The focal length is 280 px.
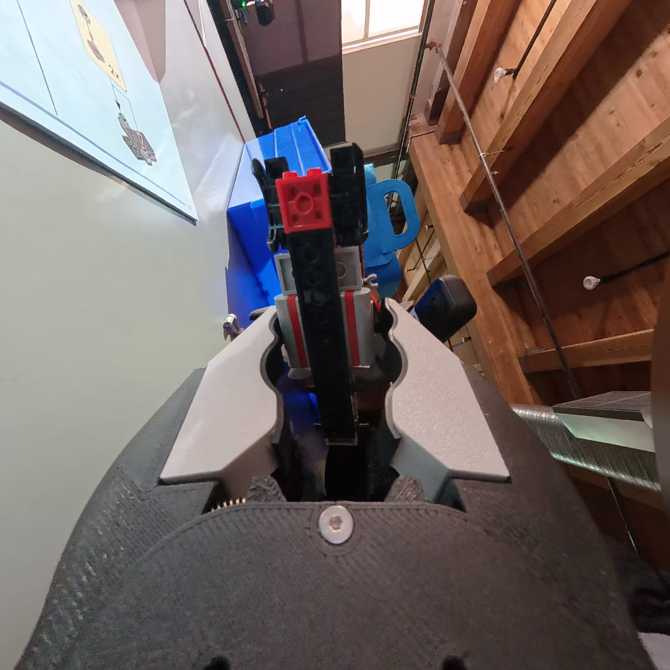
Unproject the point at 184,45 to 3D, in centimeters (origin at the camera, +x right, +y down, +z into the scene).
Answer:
(-13.5, -25.9, 25.2)

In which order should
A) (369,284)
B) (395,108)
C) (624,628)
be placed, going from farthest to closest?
(395,108)
(369,284)
(624,628)

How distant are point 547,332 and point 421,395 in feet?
14.178

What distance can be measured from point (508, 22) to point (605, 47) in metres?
1.426

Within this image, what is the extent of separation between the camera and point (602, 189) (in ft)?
7.102

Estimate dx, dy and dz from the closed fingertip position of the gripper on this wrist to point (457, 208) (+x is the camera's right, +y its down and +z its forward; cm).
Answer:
(182.2, -185.8, 402.3)

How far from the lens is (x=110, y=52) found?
131 mm

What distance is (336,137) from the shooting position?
4.391 metres

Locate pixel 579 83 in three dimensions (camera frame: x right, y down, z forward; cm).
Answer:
(212.2, -217.9, 243.6)

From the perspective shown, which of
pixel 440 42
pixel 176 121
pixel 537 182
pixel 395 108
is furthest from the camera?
pixel 395 108

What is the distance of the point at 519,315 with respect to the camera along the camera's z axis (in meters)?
3.812

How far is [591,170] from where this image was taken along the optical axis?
250.3 cm

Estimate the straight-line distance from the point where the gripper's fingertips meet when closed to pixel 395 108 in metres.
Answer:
5.503

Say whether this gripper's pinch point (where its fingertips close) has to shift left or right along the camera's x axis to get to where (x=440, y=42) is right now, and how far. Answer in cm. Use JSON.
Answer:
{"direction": "right", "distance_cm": 136.4}

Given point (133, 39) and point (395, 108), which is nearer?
point (133, 39)

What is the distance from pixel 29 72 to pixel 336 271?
10.9 cm

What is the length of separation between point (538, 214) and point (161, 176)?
13.406ft

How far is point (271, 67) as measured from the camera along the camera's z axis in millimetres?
3304

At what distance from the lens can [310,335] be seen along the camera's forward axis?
0.106m

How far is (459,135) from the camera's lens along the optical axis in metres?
4.290

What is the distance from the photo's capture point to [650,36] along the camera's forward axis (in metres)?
1.918

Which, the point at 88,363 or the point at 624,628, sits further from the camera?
the point at 88,363

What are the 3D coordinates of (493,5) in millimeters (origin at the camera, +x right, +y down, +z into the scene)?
(1613, -3344, 2852)

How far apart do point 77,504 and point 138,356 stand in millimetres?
48

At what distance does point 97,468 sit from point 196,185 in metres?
0.193

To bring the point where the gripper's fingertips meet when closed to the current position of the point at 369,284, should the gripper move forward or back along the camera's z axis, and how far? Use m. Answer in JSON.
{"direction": "back", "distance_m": 0.020}

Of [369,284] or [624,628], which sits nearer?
[624,628]
